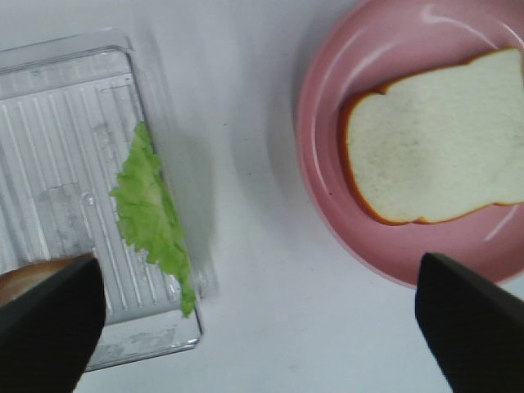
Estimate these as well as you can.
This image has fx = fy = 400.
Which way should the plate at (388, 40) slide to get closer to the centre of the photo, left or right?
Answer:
left
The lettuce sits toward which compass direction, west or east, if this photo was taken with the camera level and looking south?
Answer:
east
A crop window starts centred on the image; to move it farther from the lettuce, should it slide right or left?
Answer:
right
